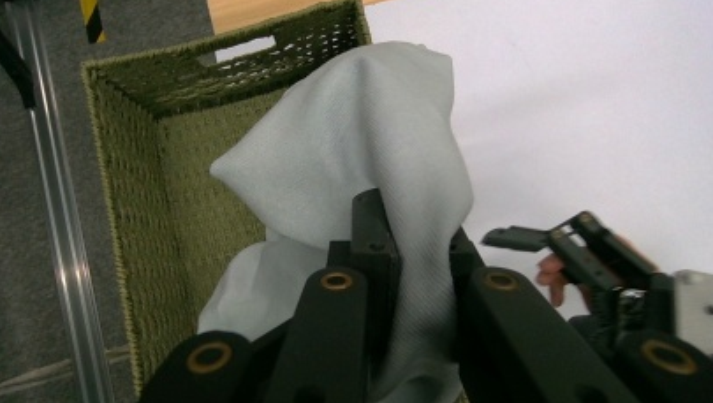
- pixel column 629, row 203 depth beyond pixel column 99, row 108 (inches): 3.6
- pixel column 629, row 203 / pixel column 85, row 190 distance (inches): 54.2
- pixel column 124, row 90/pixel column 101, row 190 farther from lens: pixel column 101, row 190
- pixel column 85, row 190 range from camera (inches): 46.5
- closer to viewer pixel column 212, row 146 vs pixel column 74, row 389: pixel column 212, row 146
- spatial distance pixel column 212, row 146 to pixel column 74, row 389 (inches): 44.9
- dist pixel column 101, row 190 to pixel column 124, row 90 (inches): 38.0
